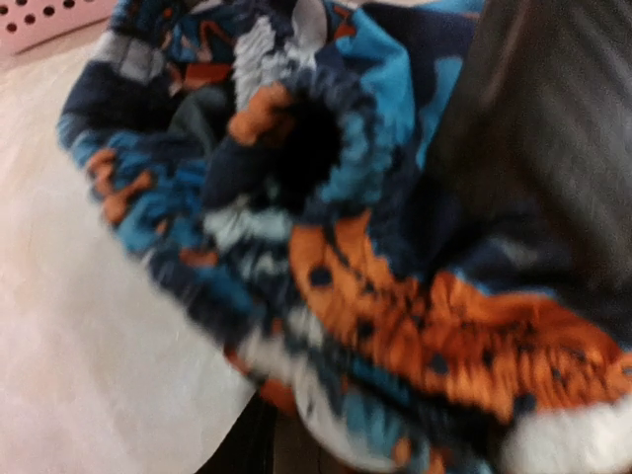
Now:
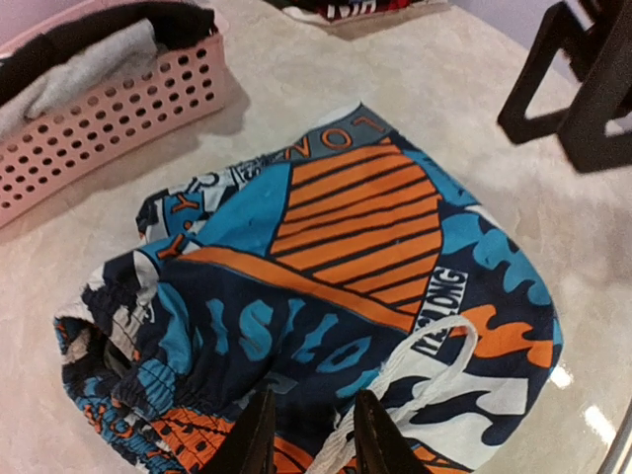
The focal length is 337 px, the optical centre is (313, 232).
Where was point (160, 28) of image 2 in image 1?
out of view
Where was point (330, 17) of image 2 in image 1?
out of view
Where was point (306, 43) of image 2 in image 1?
out of view
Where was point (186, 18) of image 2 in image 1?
out of view
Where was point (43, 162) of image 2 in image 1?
out of view
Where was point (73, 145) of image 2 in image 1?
out of view
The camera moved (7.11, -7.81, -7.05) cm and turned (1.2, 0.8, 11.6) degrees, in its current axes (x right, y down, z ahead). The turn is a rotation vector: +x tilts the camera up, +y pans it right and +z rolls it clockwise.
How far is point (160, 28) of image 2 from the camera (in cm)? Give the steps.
Match in image 1: out of view, so can't triangulate
Depth by eye ≈ 17.6 cm
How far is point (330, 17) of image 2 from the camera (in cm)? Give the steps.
Match in image 1: out of view, so can't triangulate
Depth by eye ≈ 33.5 cm
